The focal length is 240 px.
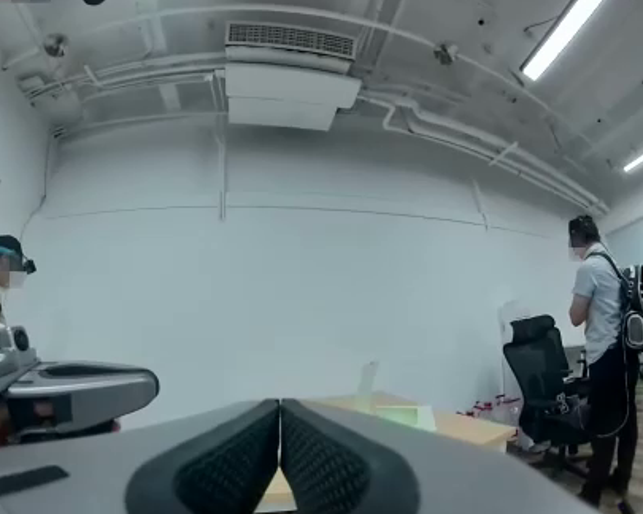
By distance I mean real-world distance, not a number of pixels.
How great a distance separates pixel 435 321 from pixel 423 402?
0.64 m

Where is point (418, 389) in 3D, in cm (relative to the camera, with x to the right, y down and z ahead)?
(75.5, 96.9, 162.6)

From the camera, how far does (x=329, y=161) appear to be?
7.021 feet

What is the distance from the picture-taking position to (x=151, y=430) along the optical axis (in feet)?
0.18

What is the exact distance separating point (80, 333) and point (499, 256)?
3.81 metres

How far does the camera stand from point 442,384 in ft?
5.55

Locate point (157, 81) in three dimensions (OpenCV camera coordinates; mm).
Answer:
(-1259, -1490, 1467)

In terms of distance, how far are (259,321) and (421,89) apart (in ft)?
7.96

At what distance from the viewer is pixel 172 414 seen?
1141 mm

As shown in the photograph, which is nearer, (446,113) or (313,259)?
(313,259)

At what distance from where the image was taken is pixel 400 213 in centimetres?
213.0

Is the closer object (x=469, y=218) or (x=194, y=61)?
(x=194, y=61)

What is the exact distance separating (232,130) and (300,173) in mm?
786

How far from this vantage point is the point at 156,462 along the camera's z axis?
0.137ft

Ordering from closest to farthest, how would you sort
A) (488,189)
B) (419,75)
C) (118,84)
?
(118,84)
(419,75)
(488,189)

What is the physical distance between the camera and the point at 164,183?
65.06 inches

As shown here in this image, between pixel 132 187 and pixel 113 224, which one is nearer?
pixel 113 224

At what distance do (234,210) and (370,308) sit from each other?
4.109ft

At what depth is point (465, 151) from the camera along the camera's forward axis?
2223 mm

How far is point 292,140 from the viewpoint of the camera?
2.13 meters

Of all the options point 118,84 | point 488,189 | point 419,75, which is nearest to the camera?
point 118,84

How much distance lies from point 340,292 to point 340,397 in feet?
2.35

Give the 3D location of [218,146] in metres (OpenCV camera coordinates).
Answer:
(-0.839, -0.954, 1.830)
